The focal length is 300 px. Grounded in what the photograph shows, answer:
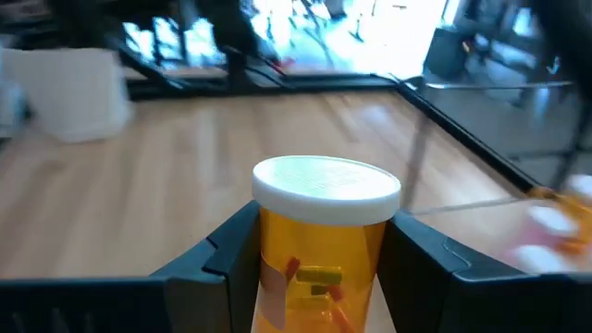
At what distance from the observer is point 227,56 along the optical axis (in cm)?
58.6

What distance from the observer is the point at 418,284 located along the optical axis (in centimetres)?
7.3

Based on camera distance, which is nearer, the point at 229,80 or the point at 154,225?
the point at 154,225

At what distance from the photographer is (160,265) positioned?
0.300 meters

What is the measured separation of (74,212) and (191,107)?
293 mm

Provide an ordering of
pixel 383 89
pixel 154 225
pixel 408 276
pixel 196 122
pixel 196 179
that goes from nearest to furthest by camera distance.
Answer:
pixel 408 276 → pixel 154 225 → pixel 196 179 → pixel 196 122 → pixel 383 89

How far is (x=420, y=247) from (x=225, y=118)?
0.518 meters

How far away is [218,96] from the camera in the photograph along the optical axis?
24.68 inches

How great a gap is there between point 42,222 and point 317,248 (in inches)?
15.00

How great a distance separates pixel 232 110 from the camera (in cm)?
58.3

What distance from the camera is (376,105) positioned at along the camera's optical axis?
65.2cm

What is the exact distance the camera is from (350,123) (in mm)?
578

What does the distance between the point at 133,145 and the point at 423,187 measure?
0.438 m

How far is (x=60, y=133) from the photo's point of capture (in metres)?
0.447

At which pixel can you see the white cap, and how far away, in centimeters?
[326,189], 8.1 centimeters

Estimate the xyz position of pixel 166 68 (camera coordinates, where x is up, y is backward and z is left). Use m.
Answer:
(0.208, -0.633, 0.272)

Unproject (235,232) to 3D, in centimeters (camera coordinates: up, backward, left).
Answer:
(-1.7, -7.8, 1.6)

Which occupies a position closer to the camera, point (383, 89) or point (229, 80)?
point (229, 80)
